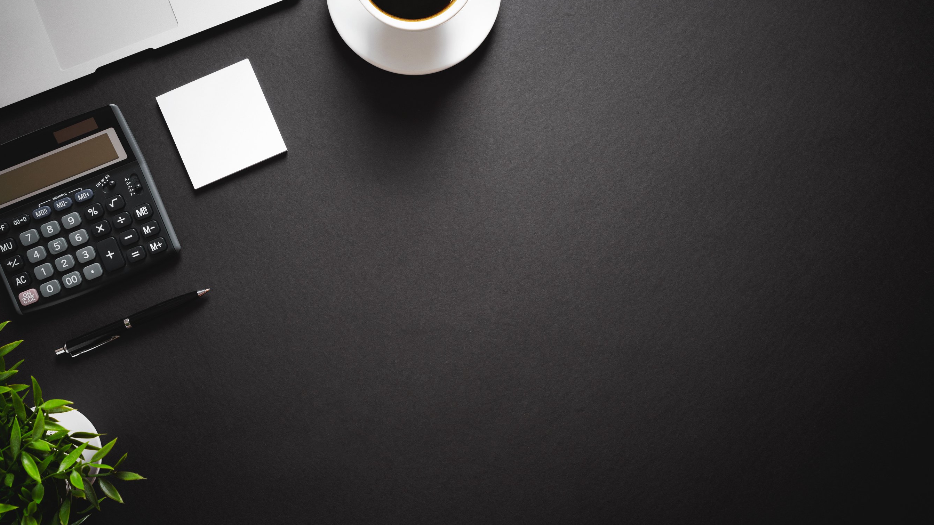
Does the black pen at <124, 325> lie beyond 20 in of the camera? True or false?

true

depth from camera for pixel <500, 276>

24.9 in

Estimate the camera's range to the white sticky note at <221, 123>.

24.2 in

